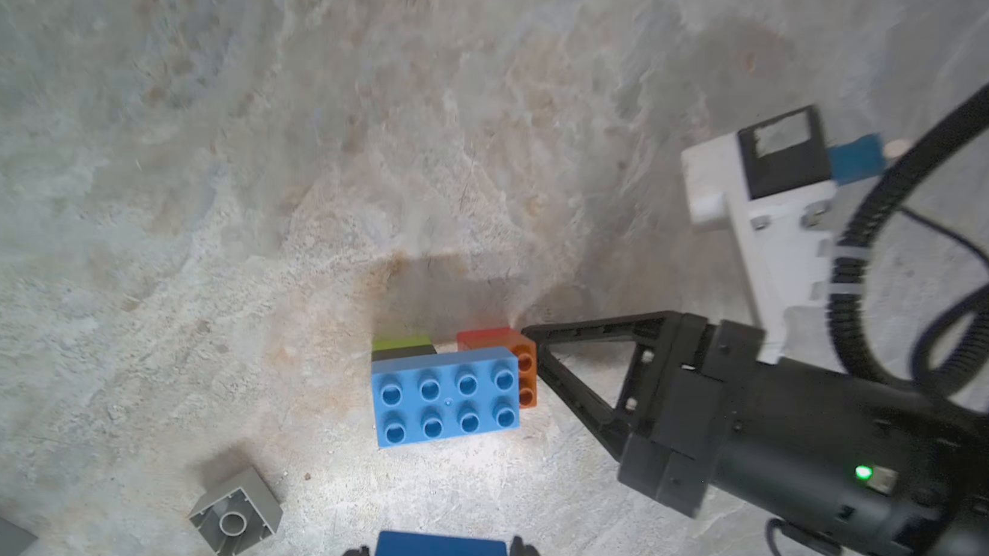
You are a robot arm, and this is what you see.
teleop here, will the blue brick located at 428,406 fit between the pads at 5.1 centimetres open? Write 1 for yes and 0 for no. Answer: 1
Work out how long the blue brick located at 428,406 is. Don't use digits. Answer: six centimetres
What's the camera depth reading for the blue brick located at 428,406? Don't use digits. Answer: seventeen centimetres
